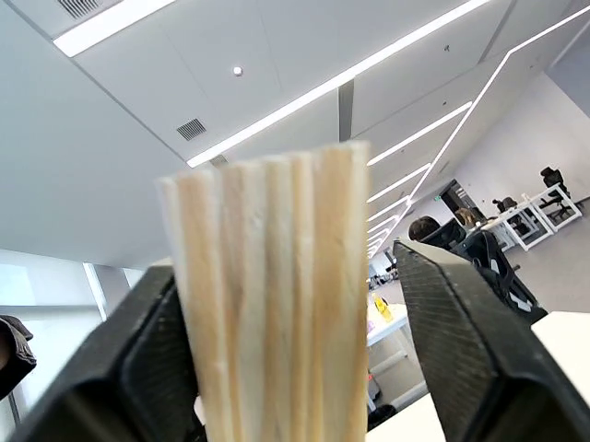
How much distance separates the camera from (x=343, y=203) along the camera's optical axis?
6.9cm

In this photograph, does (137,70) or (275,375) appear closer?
(275,375)

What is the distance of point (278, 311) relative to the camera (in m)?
0.07

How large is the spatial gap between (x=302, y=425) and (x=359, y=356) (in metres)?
0.02

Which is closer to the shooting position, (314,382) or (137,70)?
(314,382)

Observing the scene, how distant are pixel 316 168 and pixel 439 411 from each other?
6.6cm

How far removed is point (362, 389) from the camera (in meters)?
0.08

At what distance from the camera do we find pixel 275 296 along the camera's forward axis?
2.74 inches

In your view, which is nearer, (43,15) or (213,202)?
(213,202)

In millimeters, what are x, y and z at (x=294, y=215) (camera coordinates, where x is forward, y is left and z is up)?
(67, 3, 4)

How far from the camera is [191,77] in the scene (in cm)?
184.5

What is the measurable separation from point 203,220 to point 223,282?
0.051ft

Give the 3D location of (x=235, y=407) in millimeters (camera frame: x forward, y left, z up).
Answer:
(70, 18, -44)

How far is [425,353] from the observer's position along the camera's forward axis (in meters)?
0.07

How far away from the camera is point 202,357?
70mm

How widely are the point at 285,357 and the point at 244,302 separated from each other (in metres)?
0.02

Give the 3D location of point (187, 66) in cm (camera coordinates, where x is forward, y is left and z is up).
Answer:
(178.1, 75.4, 106.4)

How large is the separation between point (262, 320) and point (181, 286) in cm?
2.1

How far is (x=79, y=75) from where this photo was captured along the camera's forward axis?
1.55m

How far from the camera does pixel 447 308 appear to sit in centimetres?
6.2
